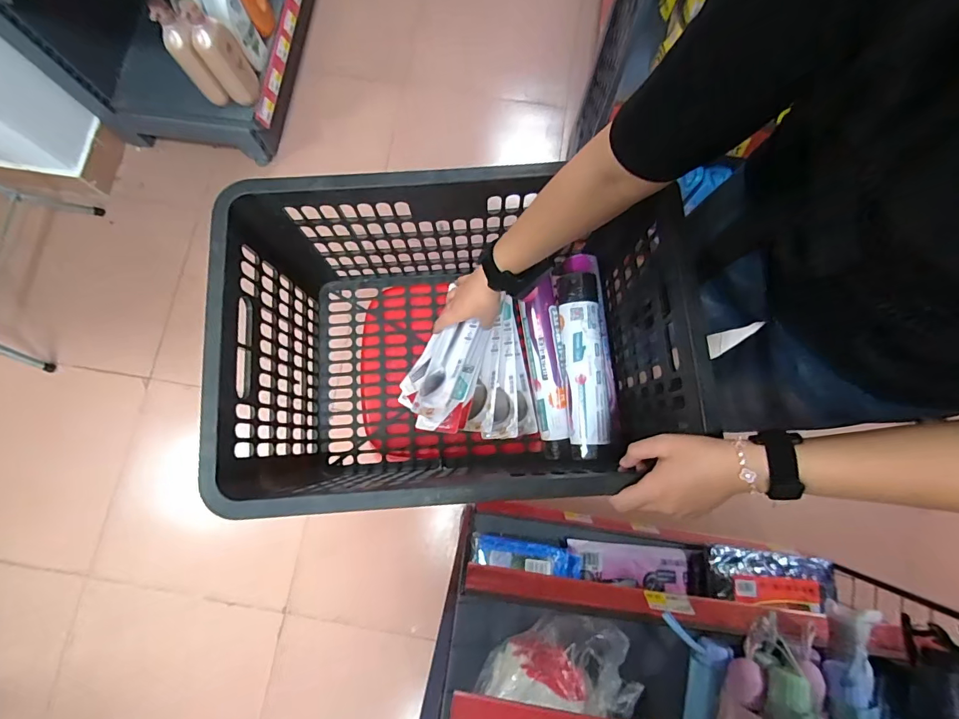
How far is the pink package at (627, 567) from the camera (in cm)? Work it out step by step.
Opposite edges: (568, 548), (687, 559)
True size ≈ 25.3 cm
Size in pixels = sqrt((687 - 568)^2 + (559 - 548)^2) = 120 px
Focal length ≈ 430 px
Distance = focal length * true size / size in pixels = 430 * 25.3 / 120 = 90.7 cm
